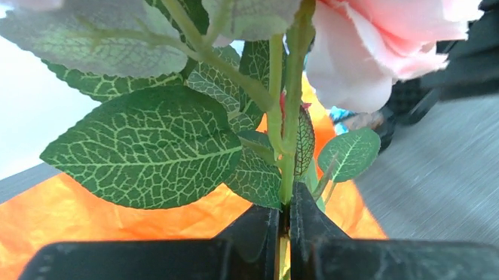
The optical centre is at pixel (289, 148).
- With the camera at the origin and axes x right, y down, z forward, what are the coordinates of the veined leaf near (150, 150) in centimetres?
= -3.7, 0.1, 8.7
